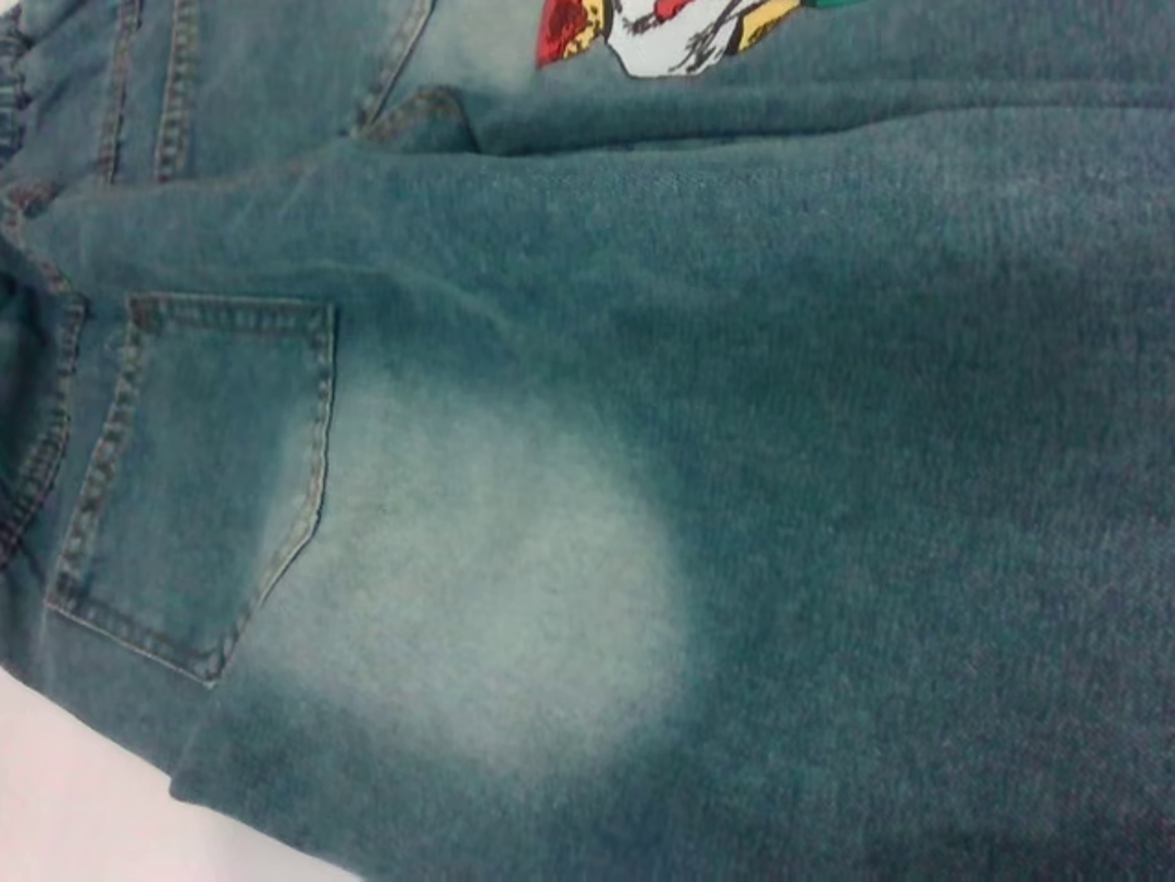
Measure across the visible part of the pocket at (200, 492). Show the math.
True size ~ 11.3 cm
Edges: (154, 658), (254, 301)
Apparent size = sqrt((254 - 154)**2 + (658 - 301)**2) = 371 px
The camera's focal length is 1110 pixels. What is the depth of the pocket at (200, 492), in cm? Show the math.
Distance from the camera = focal length * true size / apparent size = 1110 * 11.3 / 371 = 33.8 cm
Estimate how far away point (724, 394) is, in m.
0.242
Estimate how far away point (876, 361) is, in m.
0.221
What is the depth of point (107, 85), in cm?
42.2
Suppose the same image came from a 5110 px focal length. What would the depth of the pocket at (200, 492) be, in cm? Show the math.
Distance from the camera = focal length * true size / apparent size = 5110 * 11.3 / 371 = 155.6 cm
